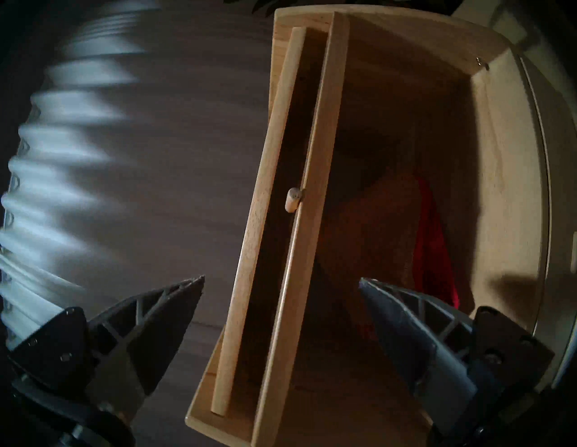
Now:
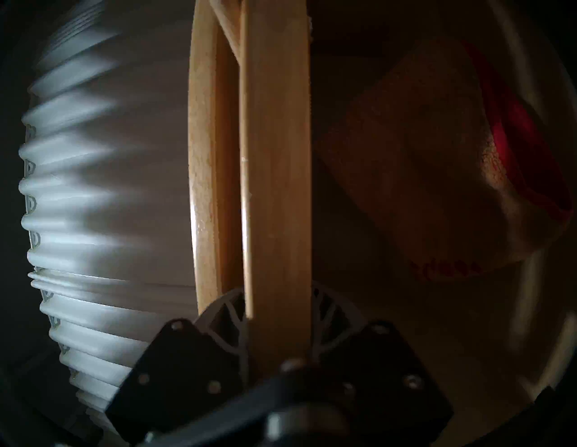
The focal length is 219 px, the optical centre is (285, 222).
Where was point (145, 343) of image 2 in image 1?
hidden
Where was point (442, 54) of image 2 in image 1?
[407, 189]
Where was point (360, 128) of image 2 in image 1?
[341, 227]
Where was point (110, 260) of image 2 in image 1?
[78, 265]
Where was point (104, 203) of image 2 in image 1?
[87, 209]
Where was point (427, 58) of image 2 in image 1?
[396, 190]
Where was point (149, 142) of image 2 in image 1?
[150, 165]
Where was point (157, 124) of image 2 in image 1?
[162, 151]
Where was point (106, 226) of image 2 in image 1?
[83, 231]
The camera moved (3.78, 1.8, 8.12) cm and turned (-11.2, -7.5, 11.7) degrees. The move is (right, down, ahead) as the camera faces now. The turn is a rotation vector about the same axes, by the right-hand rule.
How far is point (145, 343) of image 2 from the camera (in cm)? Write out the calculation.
In image 1: hidden, so can't triangulate
Depth by eye ≈ 105.7 cm
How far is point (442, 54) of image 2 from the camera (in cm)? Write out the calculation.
In image 1: (407, 189)
Lens distortion: too large to triangulate
Depth by eye ≈ 14.9 cm
